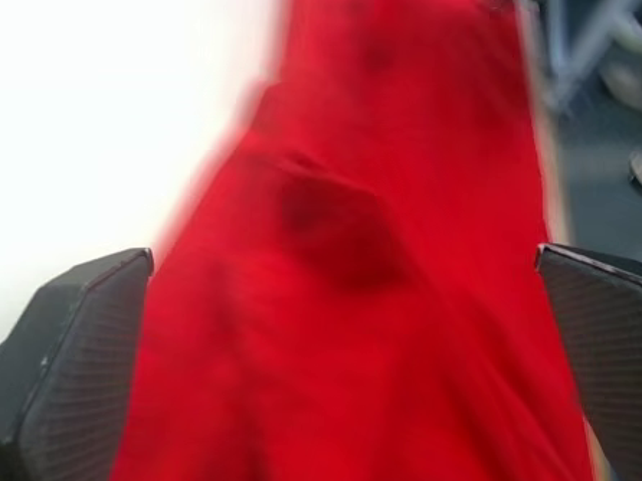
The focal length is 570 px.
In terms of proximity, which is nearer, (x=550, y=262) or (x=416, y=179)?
(x=550, y=262)

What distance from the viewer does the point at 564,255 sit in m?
0.095

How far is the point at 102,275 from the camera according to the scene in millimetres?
78

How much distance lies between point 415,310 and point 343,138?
76 millimetres

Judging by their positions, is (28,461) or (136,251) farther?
(136,251)

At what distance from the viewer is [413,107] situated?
0.241m

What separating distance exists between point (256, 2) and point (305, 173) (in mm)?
141

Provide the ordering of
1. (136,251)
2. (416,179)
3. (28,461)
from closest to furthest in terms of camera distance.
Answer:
(28,461), (136,251), (416,179)

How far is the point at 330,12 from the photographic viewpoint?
0.284m

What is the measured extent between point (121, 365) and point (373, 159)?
14.6 centimetres

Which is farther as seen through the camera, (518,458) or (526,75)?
(526,75)

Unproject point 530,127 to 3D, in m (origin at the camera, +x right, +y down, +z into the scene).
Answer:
(0.099, -0.054, 0.272)

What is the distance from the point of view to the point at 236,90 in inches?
9.59

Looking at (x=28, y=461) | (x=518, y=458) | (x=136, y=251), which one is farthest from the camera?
(x=518, y=458)

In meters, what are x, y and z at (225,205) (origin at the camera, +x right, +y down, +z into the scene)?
(-0.031, -0.012, 0.183)

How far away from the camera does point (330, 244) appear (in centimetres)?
17.6

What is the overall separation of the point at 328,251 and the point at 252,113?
8.9 cm

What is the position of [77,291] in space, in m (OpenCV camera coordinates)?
(-0.031, 0.007, 0.071)

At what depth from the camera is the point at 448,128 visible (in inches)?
9.50

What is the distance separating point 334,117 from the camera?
22.3cm

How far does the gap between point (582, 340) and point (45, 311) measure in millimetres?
78

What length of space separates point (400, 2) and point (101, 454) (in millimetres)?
274

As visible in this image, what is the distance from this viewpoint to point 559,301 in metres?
0.098
